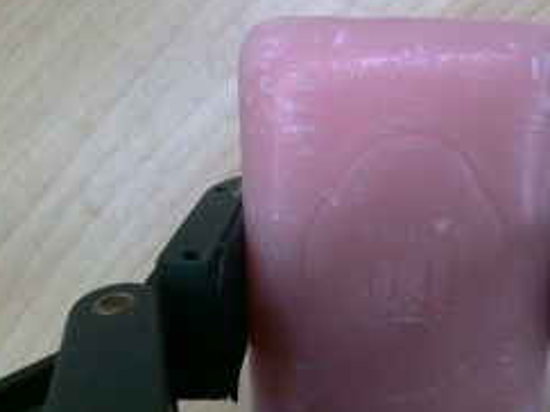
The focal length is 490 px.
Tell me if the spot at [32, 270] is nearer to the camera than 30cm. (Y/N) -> Y
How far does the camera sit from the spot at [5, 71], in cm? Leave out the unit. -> 14.4
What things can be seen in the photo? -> pink soap bar, black gripper, wooden surface
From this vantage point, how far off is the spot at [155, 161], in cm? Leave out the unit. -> 14.1
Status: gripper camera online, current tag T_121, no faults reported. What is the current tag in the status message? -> The current tag is T_121.
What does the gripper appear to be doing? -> gripping or lining up to grip an object
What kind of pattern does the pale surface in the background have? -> wood grain
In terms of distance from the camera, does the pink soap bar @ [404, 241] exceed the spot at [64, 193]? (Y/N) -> N
